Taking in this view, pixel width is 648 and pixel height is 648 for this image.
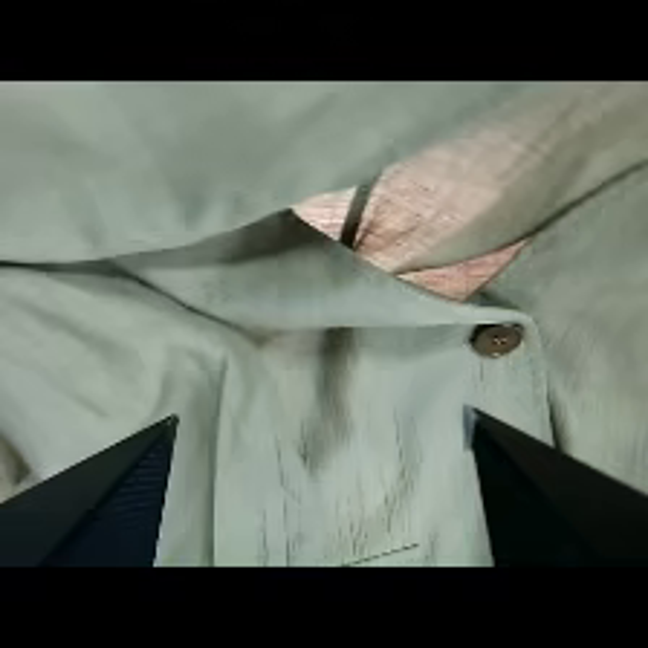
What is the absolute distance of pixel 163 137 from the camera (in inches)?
10.92

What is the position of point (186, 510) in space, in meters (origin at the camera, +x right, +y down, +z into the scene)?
(-0.048, 0.073, 0.289)

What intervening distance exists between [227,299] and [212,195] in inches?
1.69

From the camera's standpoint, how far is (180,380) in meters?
0.281

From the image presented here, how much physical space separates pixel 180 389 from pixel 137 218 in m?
0.071

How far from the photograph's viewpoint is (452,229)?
1.018 feet

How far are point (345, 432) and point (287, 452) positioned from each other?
1.06 inches

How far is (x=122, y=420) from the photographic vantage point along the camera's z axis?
0.277 m

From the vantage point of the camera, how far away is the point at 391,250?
30.6 cm

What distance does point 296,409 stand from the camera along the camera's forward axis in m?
0.301

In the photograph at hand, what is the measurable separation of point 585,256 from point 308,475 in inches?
6.36

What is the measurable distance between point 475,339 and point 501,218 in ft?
0.184

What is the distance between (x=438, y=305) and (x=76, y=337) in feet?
0.489

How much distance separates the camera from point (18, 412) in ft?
0.882

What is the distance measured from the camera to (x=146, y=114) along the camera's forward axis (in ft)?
0.905

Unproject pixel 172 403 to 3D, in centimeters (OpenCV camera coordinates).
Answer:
(-5.3, 2.8, 28.1)

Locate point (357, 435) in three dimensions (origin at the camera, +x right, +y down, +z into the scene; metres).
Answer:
(0.024, 0.044, 0.307)

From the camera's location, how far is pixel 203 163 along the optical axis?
281 mm
